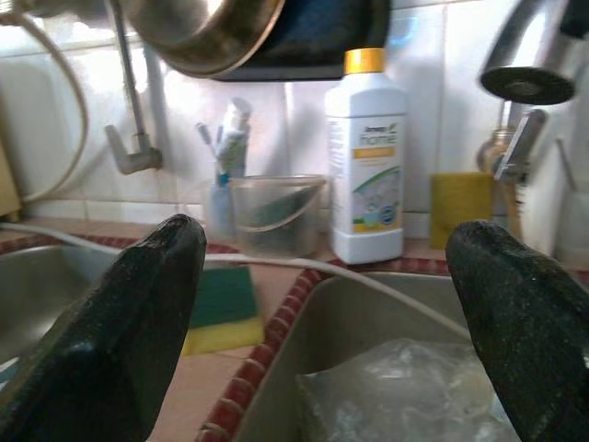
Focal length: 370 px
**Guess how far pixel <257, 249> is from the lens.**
approximately 42.1 centimetres

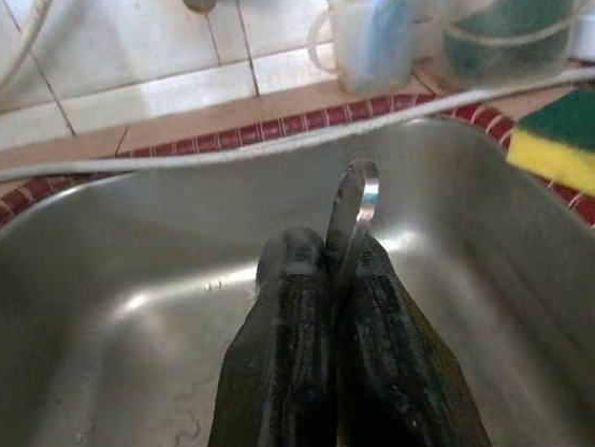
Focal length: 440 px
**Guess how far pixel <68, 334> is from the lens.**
approximately 37.7 centimetres

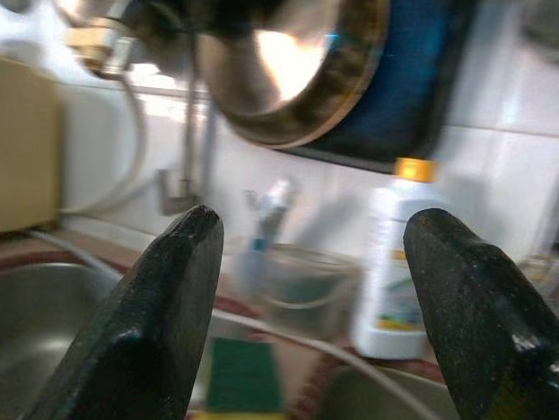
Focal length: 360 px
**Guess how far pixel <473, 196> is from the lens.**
approximately 44.1 centimetres

